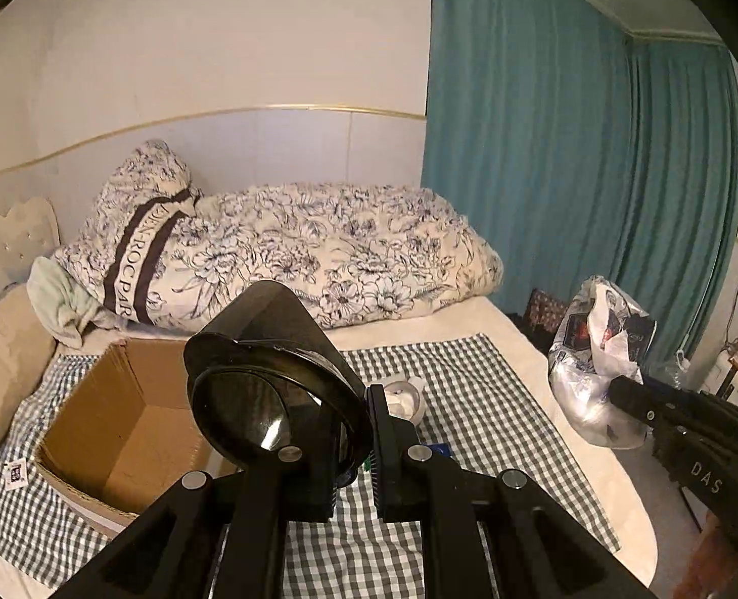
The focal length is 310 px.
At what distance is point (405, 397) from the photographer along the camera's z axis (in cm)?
49.0

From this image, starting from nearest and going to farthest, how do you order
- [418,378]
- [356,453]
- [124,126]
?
[356,453] < [418,378] < [124,126]

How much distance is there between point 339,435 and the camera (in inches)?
3.70

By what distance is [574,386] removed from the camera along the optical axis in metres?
0.149

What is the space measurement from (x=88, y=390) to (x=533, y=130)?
196.3 cm

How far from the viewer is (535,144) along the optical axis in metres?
1.372

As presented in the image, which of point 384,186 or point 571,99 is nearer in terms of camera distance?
point 384,186

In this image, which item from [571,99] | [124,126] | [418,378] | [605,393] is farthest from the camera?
[571,99]

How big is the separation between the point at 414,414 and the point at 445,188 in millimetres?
1249

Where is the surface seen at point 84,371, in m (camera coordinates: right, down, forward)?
(-0.639, 0.153, 0.467)

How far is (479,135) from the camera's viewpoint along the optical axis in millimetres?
1321

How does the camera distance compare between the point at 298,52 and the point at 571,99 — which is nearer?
the point at 298,52

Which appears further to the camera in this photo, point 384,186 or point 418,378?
point 384,186

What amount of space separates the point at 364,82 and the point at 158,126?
931 millimetres

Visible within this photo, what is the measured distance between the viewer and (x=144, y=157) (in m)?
0.794

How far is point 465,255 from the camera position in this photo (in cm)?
87.4

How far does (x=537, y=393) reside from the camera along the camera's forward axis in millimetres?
547

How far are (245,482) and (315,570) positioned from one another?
337 millimetres

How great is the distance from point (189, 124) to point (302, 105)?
506 mm

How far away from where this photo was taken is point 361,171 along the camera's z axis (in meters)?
1.297

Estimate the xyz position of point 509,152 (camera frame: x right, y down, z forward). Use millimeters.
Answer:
(740, -771, 1379)

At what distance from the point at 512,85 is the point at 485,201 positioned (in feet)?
2.223

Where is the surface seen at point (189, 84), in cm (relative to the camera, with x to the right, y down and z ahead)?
(-76.2, -96.7, 95.3)
